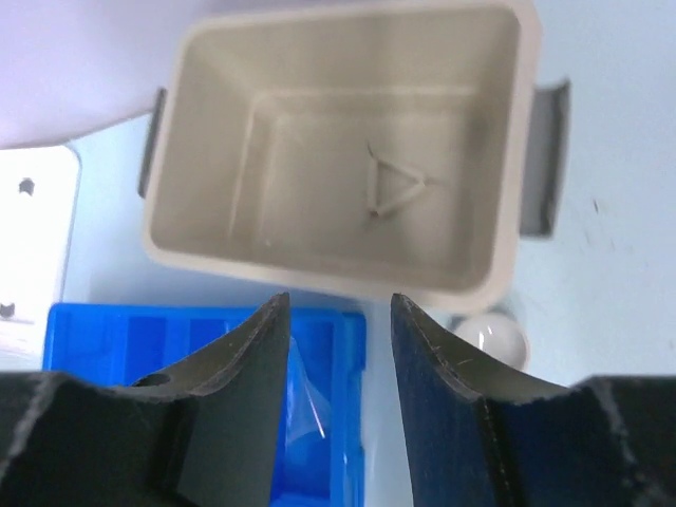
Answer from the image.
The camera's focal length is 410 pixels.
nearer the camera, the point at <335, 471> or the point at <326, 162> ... the point at <335, 471>
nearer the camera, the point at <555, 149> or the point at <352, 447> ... the point at <555, 149>
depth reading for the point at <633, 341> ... 338 millimetres
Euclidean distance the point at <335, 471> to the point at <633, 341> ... 266 millimetres
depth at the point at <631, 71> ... 364 millimetres
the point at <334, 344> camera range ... 336 millimetres
